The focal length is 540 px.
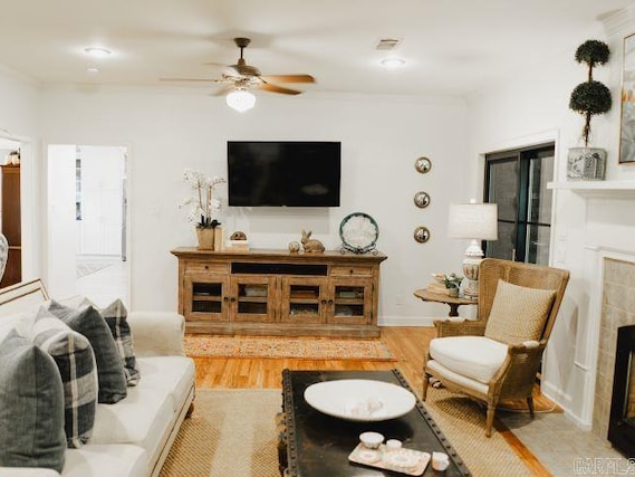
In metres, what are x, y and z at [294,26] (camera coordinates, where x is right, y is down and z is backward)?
(-0.16, -1.42, -3.64)

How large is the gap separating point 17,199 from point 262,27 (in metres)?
4.17

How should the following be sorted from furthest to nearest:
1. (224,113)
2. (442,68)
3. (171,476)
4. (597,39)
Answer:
1. (224,113)
2. (442,68)
3. (597,39)
4. (171,476)

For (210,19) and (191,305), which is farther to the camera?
(191,305)

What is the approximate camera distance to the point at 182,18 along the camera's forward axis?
139 inches

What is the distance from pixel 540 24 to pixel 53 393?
3399mm

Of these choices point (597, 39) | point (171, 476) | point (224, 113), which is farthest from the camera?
point (224, 113)

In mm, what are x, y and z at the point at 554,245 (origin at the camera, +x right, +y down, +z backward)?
(1713, 48, -3937)

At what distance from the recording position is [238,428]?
3.33m

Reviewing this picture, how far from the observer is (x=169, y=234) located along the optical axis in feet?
19.5

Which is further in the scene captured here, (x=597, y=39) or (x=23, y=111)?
(x=23, y=111)

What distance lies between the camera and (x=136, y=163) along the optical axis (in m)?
5.87

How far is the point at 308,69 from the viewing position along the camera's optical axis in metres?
4.91

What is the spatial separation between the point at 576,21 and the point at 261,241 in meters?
3.68

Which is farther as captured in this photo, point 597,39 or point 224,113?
point 224,113

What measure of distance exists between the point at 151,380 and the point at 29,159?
3904 millimetres

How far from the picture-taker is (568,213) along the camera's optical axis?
3.78 metres

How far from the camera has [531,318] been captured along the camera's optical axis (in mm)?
3524

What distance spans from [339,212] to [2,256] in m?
3.57

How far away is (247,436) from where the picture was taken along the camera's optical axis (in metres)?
3.23

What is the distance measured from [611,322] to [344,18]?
249cm

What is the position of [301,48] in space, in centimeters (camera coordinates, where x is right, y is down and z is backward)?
(-12, -146, -419)

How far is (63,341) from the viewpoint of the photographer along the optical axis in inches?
78.9
